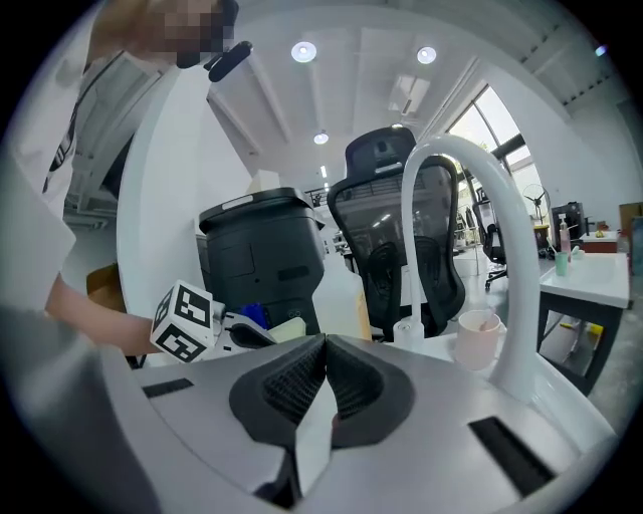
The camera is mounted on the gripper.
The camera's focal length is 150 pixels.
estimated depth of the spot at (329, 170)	578.7 centimeters
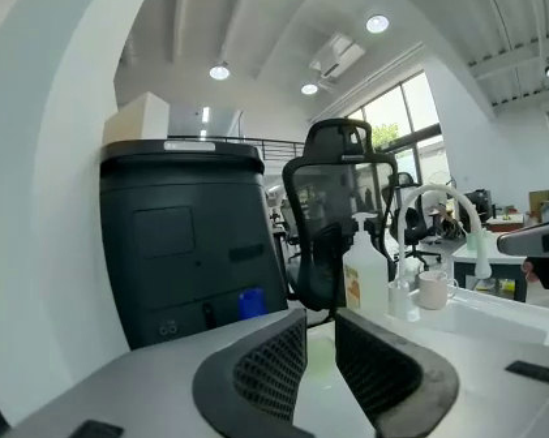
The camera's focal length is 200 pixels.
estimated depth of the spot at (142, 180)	48.5 centimeters
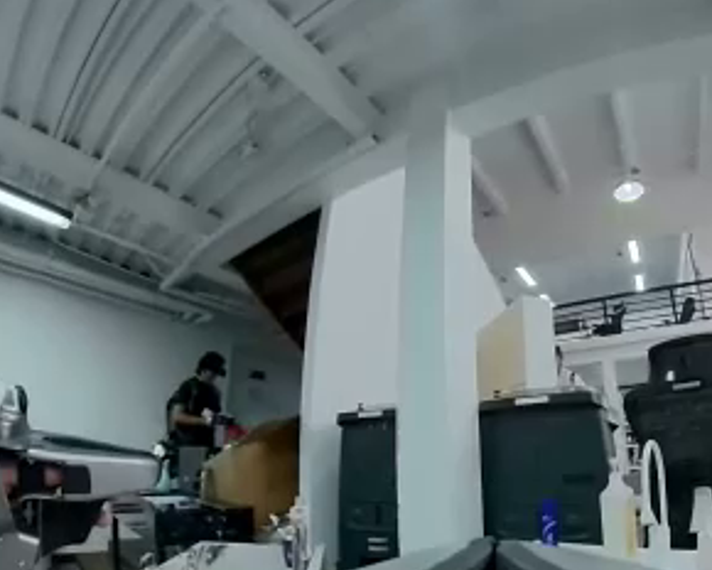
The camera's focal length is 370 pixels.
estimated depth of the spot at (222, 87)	211.3 centimeters
